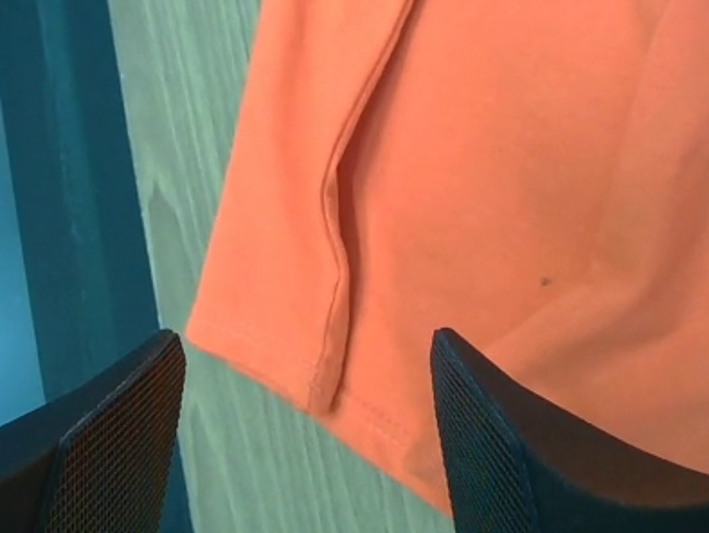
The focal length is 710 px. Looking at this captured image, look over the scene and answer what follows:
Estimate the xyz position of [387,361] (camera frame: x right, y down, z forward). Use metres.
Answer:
(0.012, 0.034, 0.258)

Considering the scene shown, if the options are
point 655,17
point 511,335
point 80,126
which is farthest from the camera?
point 80,126

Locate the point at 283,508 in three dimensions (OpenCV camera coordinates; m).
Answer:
(-0.030, 0.102, 0.302)

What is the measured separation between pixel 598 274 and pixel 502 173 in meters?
0.044

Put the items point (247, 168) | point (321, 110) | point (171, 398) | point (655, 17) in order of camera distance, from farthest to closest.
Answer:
point (247, 168), point (321, 110), point (655, 17), point (171, 398)

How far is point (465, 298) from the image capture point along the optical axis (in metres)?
0.237

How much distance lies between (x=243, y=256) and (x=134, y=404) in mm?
182

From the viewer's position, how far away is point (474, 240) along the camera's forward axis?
0.234 m

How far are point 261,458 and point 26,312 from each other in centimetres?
21.1

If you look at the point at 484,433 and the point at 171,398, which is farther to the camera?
the point at 171,398

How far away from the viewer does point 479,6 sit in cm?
22.5

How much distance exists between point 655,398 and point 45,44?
1.202 ft

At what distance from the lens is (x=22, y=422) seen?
9.6cm

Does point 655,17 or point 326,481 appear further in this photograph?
point 326,481

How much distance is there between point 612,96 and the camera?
7.92 inches

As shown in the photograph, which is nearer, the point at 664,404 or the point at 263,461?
the point at 664,404

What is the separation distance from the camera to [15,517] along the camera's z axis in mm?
71

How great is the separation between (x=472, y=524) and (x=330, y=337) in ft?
0.519

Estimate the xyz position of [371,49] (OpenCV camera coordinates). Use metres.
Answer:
(0.006, -0.077, 0.252)

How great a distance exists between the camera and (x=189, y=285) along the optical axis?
1.085 ft

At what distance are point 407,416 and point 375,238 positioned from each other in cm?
6.5

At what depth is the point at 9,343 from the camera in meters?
0.446

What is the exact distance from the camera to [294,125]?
0.279 m
